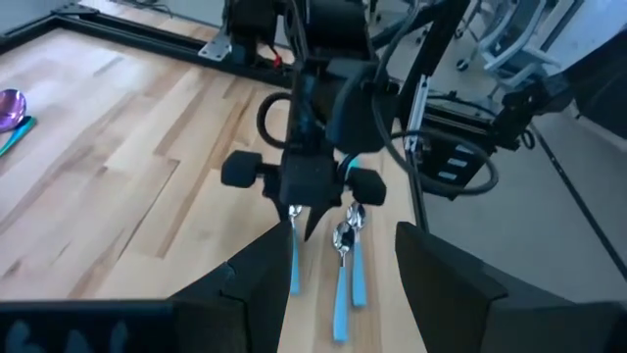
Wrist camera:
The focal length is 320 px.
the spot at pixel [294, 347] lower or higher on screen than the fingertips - Lower
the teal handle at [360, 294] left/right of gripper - Right
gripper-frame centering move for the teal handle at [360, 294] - Right by 4cm; down by 19cm
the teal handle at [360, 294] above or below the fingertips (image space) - Below
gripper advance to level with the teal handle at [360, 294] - 20cm
